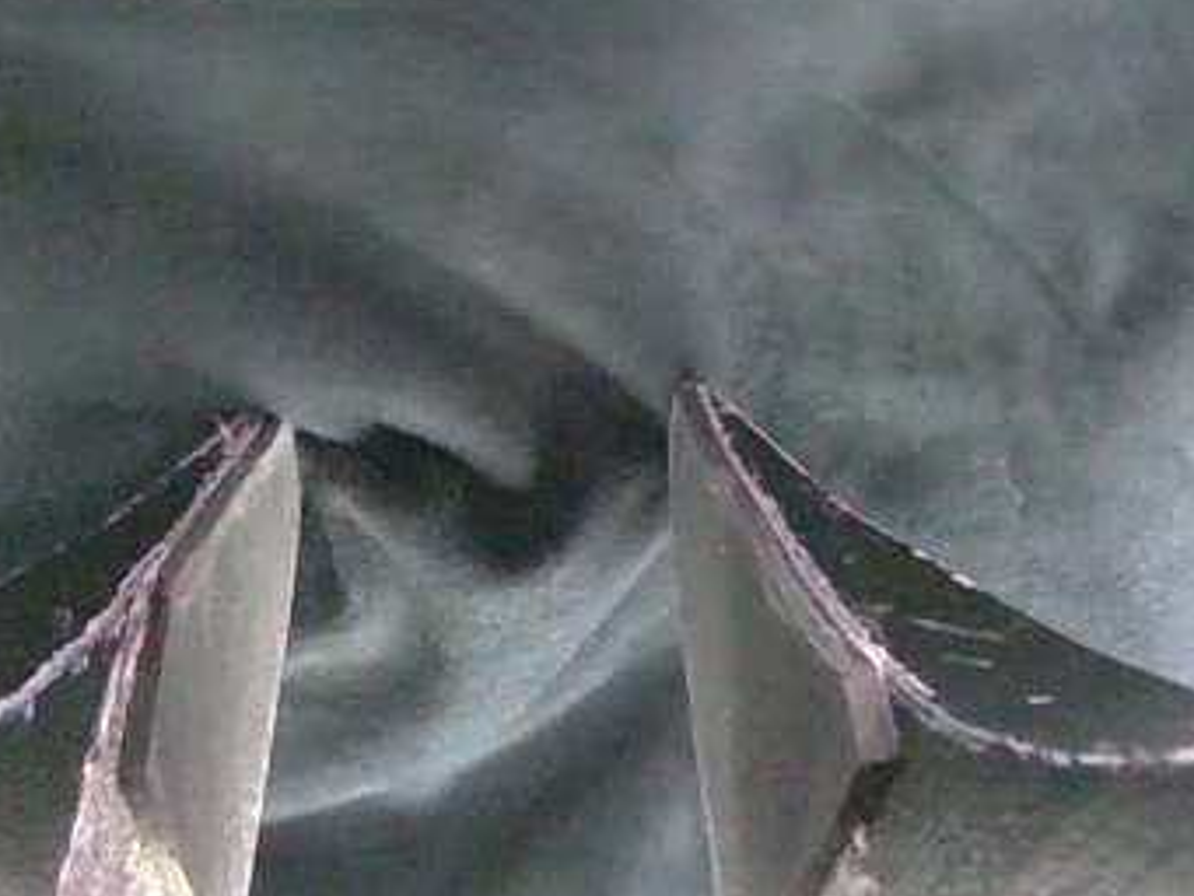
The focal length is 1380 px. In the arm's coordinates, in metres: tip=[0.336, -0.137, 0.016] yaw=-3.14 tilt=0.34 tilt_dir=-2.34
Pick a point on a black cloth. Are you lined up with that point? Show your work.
Black cloth: at (474, 568)
Spot straight below the gripper: (476, 432)
Gap right in the picture ≈ -0.004 m
Gap up in the picture ≈ -0.007 m
Picture right, in the arm's axes = (cos(yaw), sin(yaw)) = (cos(-3.14), sin(-3.14)) = (-1.000, -0.002)
Picture up, in the arm's axes = (-sin(yaw), cos(yaw)) = (0.002, -1.000)
Move = gap right × picture right + gap up × picture up = -0.004 × (-1.000, -0.002) + (-0.007) × (0.002, -1.000) = (0.004, 0.007) m
Goal = tip + move = (0.336, -0.137) + (0.004, 0.007) = (0.340, -0.130) m
Length of the move = √(0.004² + 0.007²) = 0.008 m
Lined up (within 0.02 m)? 0.008 < 0.02, so yes
